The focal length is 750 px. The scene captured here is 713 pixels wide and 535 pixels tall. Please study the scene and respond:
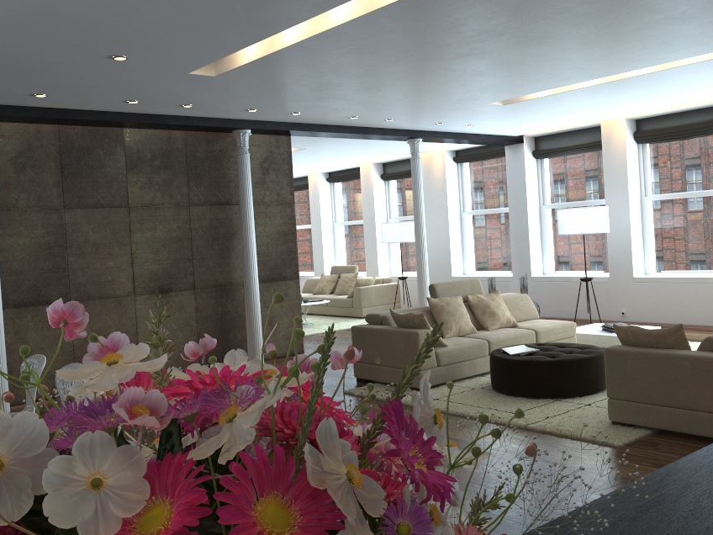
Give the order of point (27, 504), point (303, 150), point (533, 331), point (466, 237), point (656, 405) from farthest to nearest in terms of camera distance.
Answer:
point (466, 237) → point (303, 150) → point (533, 331) → point (656, 405) → point (27, 504)

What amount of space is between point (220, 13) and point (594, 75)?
4.29 meters

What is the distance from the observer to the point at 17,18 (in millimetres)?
4581

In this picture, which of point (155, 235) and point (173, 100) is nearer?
point (173, 100)

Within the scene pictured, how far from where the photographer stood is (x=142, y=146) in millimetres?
8522

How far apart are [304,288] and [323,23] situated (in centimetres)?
1074

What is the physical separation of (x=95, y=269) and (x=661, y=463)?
6035 millimetres

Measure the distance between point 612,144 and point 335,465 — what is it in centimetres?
1148

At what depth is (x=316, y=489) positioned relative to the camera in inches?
16.1

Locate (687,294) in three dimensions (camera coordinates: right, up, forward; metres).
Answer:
(4.59, -0.38, 10.37)

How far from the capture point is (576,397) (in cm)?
643

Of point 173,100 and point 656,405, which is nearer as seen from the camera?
point 656,405

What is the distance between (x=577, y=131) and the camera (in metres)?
11.8

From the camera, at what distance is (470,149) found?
13.6 metres

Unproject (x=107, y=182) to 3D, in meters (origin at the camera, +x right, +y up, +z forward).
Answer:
(-2.77, 0.95, 8.26)

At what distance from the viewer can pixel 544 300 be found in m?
12.2

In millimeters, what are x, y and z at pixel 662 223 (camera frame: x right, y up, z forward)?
(4477, 648, 10920)

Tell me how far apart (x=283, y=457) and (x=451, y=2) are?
4.79 metres

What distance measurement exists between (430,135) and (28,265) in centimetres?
583

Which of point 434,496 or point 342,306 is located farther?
point 342,306

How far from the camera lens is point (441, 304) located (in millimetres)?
8016

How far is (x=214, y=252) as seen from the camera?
9108 millimetres

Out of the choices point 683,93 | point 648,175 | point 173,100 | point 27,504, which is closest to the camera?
point 27,504
